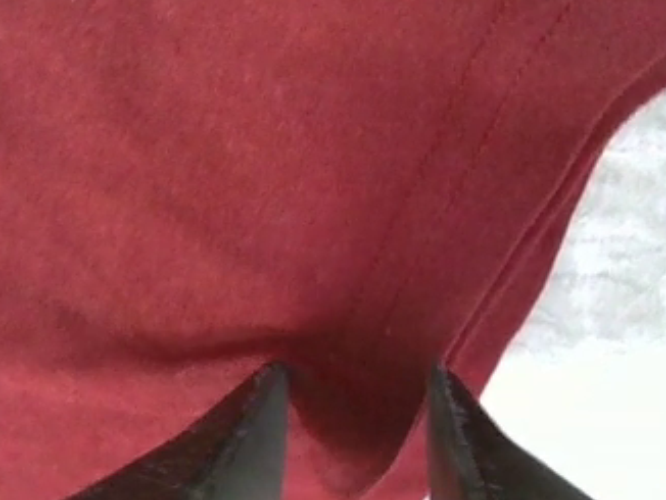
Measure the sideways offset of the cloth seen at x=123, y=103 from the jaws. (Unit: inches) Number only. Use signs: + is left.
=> 1.4
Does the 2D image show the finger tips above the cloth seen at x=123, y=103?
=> no
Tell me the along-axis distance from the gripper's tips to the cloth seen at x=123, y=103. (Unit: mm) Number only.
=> 22
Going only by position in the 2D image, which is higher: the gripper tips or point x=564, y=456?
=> the gripper tips
